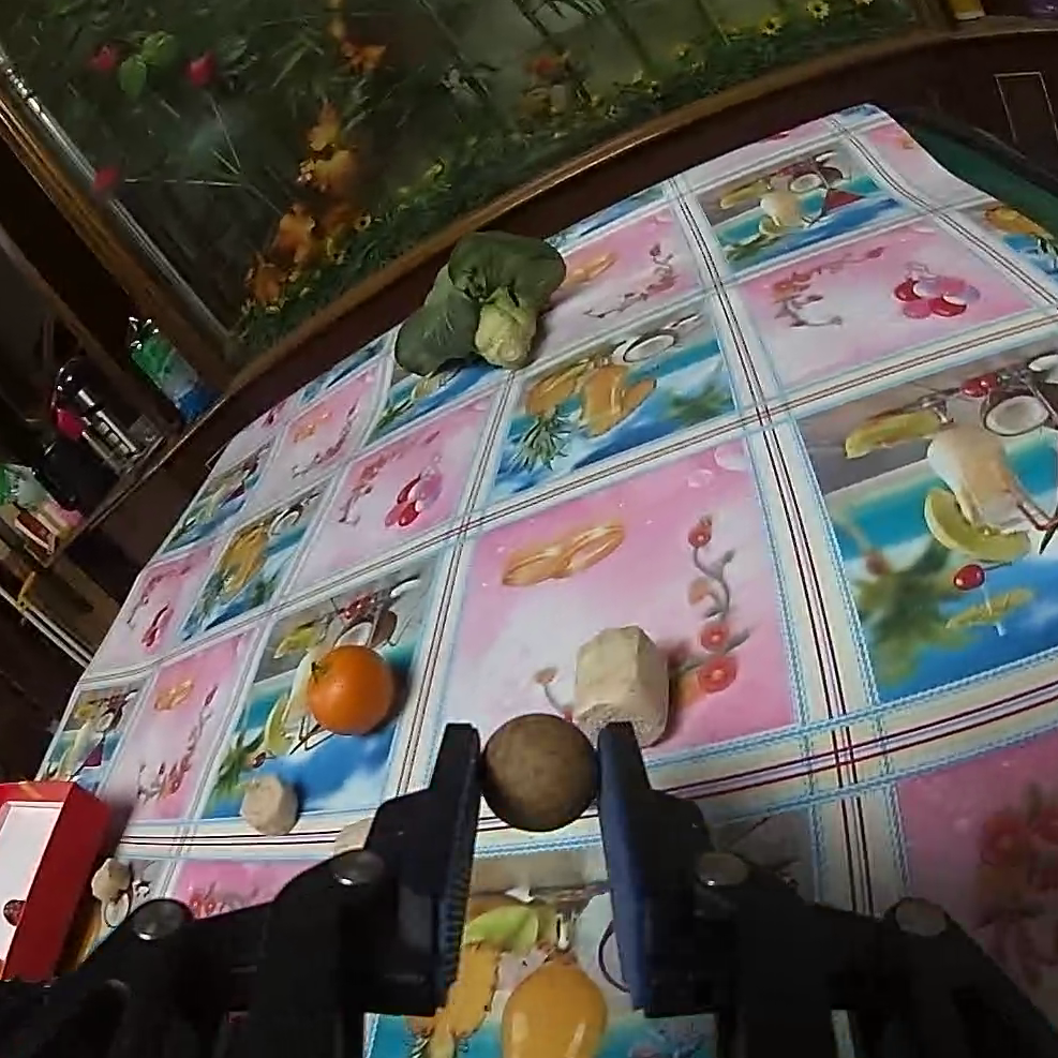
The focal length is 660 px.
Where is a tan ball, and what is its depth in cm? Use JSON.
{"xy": [542, 775], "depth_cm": 11.2}
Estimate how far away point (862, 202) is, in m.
0.34
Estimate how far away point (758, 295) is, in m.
0.32
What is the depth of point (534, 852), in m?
0.17
